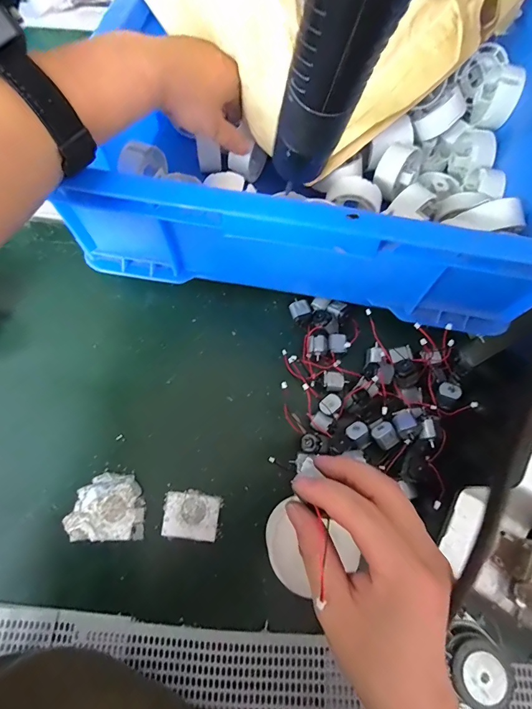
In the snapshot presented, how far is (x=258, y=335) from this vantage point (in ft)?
1.27

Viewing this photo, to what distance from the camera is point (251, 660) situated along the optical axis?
11.77 inches

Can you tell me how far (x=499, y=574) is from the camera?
25.1cm

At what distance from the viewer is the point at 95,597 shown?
0.31 m

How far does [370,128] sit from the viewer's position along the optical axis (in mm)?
359

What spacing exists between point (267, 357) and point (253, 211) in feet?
0.51

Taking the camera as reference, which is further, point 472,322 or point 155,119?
point 155,119

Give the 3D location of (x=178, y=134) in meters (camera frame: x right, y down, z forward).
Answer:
(-0.103, -0.259, 0.449)

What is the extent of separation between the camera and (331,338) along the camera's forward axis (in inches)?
14.73

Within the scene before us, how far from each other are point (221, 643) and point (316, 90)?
1.222ft

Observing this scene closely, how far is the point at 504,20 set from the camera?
1.152 feet

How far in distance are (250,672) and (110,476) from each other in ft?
0.63

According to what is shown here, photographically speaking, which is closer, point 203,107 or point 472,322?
point 203,107

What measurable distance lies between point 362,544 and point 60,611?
27.6 cm

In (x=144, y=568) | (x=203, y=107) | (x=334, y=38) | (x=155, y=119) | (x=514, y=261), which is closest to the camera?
(x=334, y=38)

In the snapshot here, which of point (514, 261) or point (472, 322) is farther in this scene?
point (472, 322)

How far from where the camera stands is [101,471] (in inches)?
13.51

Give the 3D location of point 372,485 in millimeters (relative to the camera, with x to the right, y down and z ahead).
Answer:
(56, 69, 202)

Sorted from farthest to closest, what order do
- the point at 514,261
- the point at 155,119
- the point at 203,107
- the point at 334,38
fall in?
1. the point at 155,119
2. the point at 203,107
3. the point at 514,261
4. the point at 334,38

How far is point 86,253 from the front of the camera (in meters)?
0.37

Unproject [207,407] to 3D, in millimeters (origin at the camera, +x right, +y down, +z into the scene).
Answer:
(-56, 51, 365)

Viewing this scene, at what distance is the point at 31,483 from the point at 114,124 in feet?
0.98

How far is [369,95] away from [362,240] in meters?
0.21
